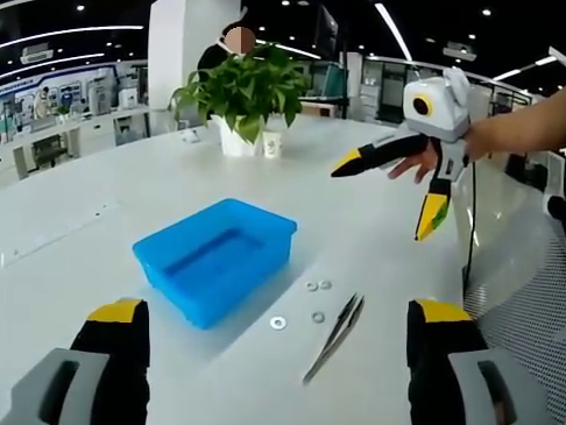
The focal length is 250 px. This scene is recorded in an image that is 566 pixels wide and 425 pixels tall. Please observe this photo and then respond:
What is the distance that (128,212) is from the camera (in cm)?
39.7

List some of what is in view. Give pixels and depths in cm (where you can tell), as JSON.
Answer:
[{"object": "tweezers", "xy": [335, 334], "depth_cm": 21.8}, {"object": "mesh chair", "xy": [530, 309]}]

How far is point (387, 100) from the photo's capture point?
16.162 feet

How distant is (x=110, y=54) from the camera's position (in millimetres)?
3471

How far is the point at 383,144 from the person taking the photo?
0.894 ft

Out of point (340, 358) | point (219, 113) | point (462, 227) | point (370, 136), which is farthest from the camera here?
point (370, 136)

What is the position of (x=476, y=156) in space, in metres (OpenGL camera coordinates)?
(0.245, 0.064, -0.232)

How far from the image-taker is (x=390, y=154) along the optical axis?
273 mm

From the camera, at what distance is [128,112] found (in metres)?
2.44

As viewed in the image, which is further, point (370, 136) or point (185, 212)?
point (370, 136)

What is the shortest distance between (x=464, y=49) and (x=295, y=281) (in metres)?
5.93

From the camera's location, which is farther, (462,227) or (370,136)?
(370,136)

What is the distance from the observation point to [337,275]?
296mm

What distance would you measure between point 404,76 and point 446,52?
122.8cm

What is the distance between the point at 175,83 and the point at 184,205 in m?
3.31

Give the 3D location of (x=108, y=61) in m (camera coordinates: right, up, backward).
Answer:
(-3.784, 3.193, -3.542)

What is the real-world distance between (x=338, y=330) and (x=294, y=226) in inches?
5.27

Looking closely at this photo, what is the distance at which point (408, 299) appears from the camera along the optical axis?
25.3 cm
